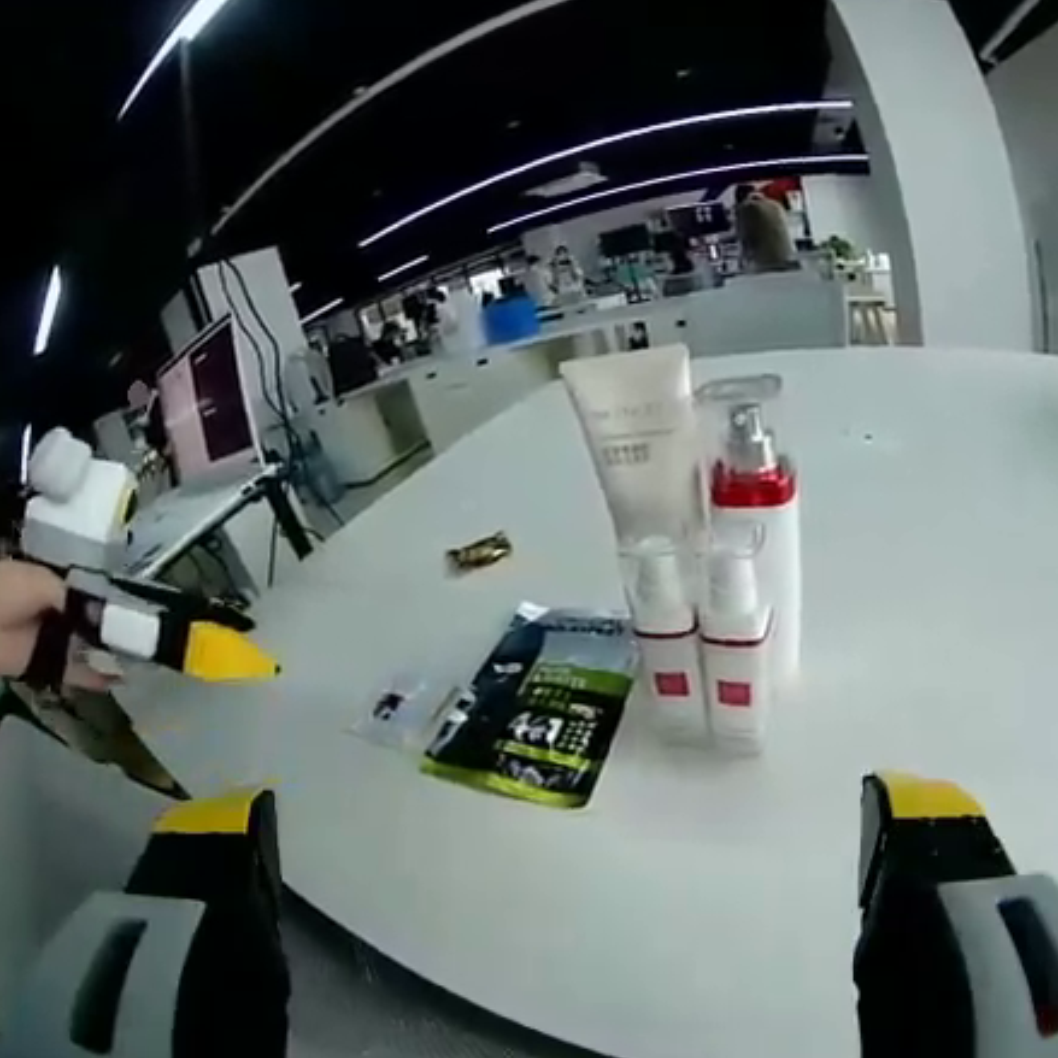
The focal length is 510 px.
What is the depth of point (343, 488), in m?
3.642
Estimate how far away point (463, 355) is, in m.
2.767
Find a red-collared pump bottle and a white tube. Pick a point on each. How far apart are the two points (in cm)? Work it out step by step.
Red-collared pump bottle: pixel (750, 475), depth ~ 20.4 cm
White tube: pixel (632, 403), depth ~ 21.9 cm
Offset across the image ~ 6.0 cm
Depth offset = 21.9 - 20.4 = 1.5 cm
Straight-line distance = sqrt(offset across the image**2 + depth offset**2) = sqrt(6.0**2 + 1.5**2) = 6.2 cm
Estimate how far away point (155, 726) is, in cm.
38.8
